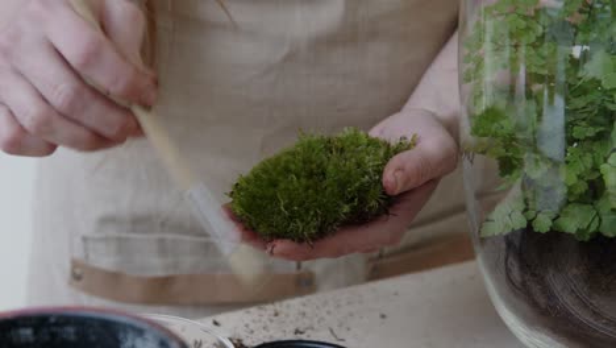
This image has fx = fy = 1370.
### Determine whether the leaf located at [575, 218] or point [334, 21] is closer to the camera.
The leaf located at [575, 218]

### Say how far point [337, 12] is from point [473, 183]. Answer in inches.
9.8 inches

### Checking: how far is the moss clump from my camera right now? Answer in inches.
38.3 inches

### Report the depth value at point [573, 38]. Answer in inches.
34.3 inches

